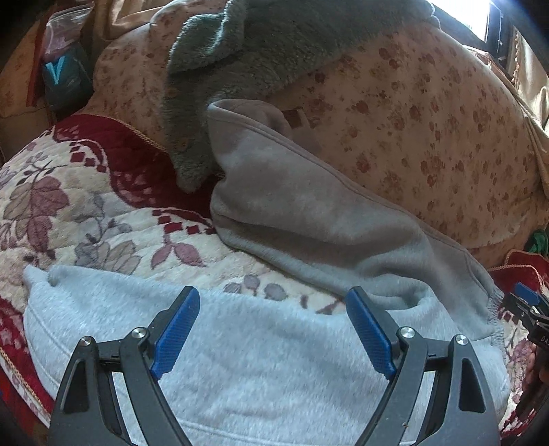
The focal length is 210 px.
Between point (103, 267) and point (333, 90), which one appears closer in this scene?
point (103, 267)

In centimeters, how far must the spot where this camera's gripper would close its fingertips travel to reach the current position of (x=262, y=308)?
7.0

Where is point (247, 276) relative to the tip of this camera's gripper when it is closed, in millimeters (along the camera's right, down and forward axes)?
(-32, 23, 127)

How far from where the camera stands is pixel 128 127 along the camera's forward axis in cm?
34.6

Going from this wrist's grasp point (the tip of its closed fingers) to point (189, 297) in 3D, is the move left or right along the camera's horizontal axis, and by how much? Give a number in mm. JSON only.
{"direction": "left", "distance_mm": 43}

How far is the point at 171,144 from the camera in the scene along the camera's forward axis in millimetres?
337

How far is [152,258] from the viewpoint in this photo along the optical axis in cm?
25.2

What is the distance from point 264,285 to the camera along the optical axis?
0.25 meters

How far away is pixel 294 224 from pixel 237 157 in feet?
0.38

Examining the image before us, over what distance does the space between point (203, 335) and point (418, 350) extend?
16.6cm

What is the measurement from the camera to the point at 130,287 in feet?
0.59

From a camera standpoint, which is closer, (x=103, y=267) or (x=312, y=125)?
(x=103, y=267)

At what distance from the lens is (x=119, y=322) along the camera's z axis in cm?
15.1

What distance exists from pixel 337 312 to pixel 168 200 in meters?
0.33

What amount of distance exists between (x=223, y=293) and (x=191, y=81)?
1.237 ft

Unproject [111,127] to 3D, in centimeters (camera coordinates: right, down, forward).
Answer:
(-36.1, -23.0, 32.2)

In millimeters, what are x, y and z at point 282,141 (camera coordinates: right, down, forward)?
(12, -119, 264)

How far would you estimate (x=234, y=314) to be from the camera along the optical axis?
18.2cm

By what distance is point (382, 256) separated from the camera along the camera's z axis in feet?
0.91

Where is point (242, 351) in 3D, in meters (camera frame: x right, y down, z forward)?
(-0.028, 0.108, 0.164)

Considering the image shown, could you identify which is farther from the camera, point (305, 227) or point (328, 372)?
point (305, 227)

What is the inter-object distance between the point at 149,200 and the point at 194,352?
0.963 ft

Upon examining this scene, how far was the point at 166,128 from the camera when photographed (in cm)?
33.0

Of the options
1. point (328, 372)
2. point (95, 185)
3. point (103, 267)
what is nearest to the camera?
point (328, 372)

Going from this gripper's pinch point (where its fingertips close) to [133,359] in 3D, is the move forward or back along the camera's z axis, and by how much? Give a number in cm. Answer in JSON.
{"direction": "back", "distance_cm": 8.0}

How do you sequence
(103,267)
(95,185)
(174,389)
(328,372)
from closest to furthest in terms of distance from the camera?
(174,389) < (328,372) < (103,267) < (95,185)

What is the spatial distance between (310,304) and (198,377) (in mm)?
156
